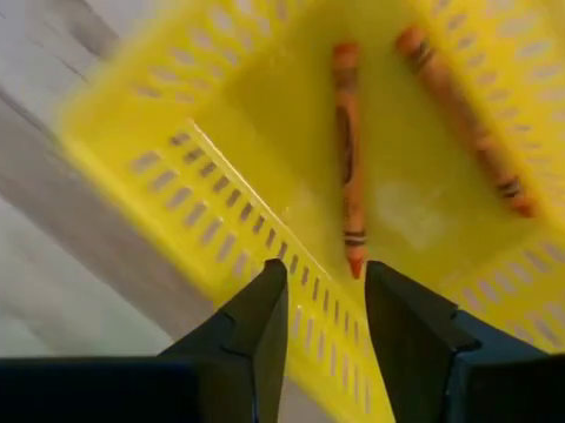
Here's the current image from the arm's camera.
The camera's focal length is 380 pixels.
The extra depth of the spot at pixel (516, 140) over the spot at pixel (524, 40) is 36 mm.
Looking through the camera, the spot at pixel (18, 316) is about 188 mm away.
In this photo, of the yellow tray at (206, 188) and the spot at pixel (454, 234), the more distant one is the spot at pixel (454, 234).
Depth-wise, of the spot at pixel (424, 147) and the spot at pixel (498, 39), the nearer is the spot at pixel (498, 39).
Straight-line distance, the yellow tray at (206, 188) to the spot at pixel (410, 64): 83 mm.
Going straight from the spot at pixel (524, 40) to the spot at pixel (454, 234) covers 81 mm.
